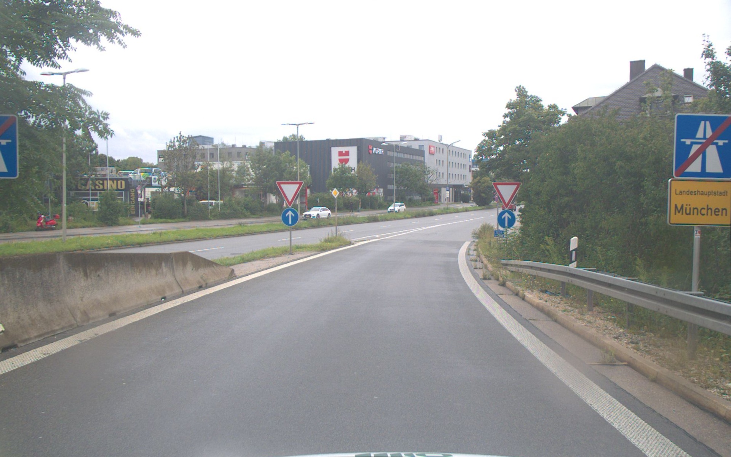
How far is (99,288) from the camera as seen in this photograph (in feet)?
30.5

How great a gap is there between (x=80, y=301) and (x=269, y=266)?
11434mm

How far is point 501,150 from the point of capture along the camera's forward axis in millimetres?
25441

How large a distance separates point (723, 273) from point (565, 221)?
961cm

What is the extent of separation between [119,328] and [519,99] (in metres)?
19.3

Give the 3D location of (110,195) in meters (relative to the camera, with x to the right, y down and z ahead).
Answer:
(-22.90, -2.40, 53.89)

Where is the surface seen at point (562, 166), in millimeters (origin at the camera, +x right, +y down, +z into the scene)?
(5743, -1651, 18459)

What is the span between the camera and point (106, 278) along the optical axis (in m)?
9.53

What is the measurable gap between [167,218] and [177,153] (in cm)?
794

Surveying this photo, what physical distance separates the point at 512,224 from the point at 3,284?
2049 cm

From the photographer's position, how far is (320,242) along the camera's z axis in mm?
29306

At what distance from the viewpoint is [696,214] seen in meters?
8.33

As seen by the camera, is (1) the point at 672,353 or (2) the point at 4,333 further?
(1) the point at 672,353

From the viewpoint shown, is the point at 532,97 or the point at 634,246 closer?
the point at 634,246

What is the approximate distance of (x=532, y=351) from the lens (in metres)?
7.67

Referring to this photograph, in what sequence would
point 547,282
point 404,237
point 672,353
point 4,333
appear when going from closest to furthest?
point 4,333 → point 672,353 → point 547,282 → point 404,237

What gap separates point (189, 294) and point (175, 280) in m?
0.40

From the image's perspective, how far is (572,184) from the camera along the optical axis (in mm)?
17826

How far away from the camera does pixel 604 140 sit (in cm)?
1641

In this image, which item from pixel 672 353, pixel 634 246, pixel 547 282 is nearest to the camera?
pixel 672 353

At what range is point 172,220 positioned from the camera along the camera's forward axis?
6159cm

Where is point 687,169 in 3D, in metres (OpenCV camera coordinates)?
(4.26, -0.71, 8.29)

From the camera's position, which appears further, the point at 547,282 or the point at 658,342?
the point at 547,282
